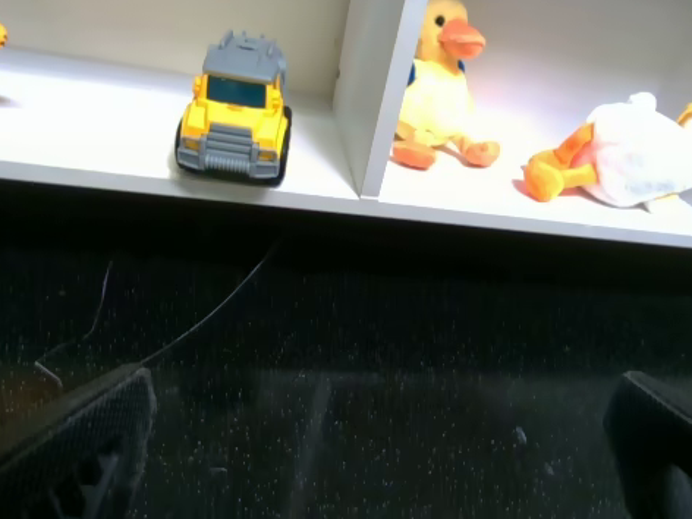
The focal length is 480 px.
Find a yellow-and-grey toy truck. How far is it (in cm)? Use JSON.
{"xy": [235, 112], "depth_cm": 26.0}
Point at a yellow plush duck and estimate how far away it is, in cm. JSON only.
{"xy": [439, 81], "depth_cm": 35.6}
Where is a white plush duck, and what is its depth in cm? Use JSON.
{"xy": [638, 150], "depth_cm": 34.0}
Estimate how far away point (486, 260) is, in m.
0.442
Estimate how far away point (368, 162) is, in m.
0.288
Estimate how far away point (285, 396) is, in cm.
27.7
